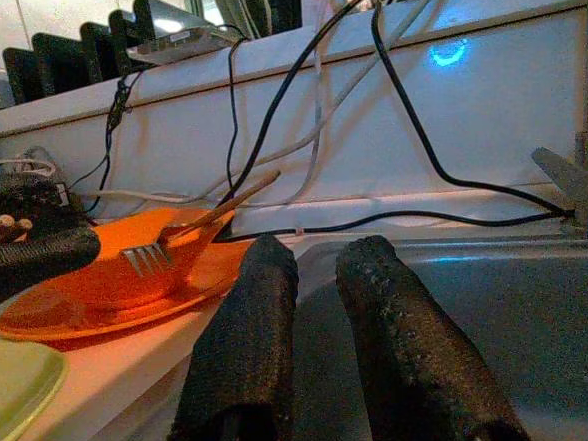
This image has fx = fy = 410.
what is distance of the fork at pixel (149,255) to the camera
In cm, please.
about 27.1 cm
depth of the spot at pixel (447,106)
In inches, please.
about 15.8 in
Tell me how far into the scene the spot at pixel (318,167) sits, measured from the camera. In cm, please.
about 47.4 cm
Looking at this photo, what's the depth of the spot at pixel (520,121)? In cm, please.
about 38.2 cm
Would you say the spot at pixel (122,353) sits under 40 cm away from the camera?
yes
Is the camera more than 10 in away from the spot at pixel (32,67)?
yes
